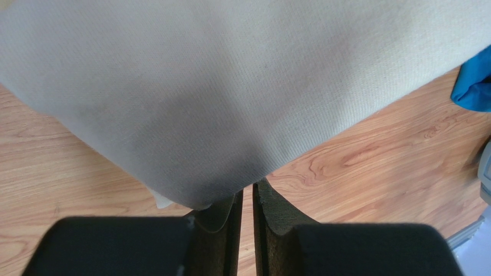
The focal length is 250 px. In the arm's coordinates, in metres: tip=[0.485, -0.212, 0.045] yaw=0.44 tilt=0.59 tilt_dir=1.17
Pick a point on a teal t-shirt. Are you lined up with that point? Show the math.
Teal t-shirt: pixel (475, 86)
Spot straight below the gripper: (228, 149)
Error right in the picture ~ 0.280 m
Error up in the picture ~ 0.014 m
Picture right, in the arm's axes = (cos(yaw), sin(yaw)) = (cos(0.44), sin(0.44)) = (0.905, 0.426)
Picture up, in the arm's axes = (-sin(yaw), cos(yaw)) = (-0.426, 0.905)
Move = error right * picture right + error up * picture up = 0.280 * (0.905, 0.426) + 0.014 * (-0.426, 0.905) = (0.247, 0.132) m
New position = tip + move = (0.485, -0.212) + (0.247, 0.132) = (0.732, -0.080) m
Distance to move = sqrt(0.247**2 + 0.132**2) = 0.280 m
Lined up (within 0.02 m)? 0.280 >= 0.02, so no
